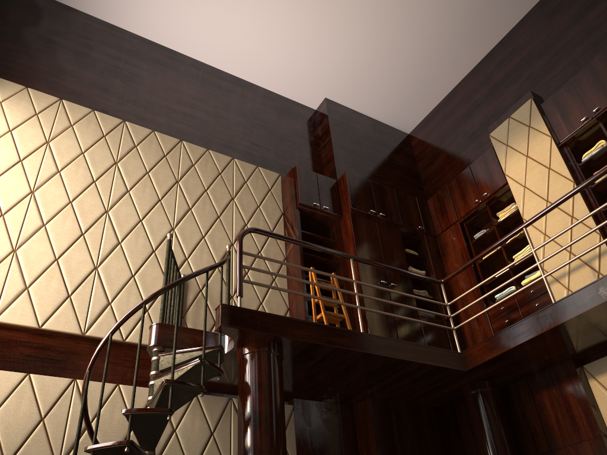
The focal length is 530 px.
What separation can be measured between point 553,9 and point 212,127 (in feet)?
13.5

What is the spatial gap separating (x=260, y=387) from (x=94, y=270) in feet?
5.90

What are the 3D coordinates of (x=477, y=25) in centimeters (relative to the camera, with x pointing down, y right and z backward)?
(-249, 214, -645)

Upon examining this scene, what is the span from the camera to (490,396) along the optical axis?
4506 millimetres

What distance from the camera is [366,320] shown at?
496 cm

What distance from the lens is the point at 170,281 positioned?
414 cm

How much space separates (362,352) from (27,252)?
267cm

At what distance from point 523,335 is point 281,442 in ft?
6.54

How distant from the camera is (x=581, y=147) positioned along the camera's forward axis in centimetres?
511

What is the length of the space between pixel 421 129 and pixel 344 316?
3862mm

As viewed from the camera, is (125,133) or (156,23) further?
(156,23)

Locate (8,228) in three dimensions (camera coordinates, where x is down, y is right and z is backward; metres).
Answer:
(0.01, -2.30, -4.09)

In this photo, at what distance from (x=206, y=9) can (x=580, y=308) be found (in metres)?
4.93

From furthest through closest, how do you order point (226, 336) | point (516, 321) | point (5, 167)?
point (516, 321) > point (5, 167) > point (226, 336)

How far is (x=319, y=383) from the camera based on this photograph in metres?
4.32

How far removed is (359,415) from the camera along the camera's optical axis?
474 cm

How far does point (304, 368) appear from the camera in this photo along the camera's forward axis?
13.2 ft

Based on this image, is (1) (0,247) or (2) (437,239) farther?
(2) (437,239)

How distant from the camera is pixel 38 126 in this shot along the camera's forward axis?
475cm

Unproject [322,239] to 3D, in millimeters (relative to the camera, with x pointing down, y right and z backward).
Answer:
(129, 205, -5600)

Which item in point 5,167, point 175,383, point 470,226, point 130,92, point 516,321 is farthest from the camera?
point 470,226

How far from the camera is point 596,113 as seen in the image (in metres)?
4.83

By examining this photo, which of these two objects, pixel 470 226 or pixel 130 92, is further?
pixel 470 226
